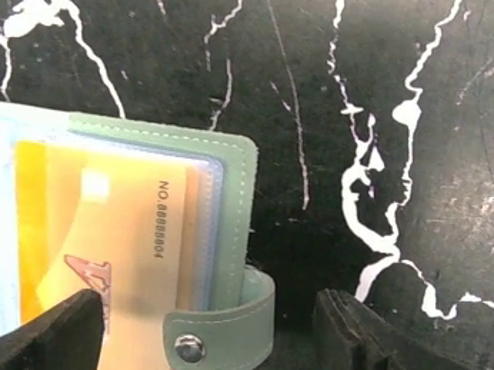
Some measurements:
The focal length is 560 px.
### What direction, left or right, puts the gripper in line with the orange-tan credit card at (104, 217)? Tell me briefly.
My answer: left.

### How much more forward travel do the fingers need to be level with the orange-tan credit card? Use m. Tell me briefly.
Around 0.033 m to go.

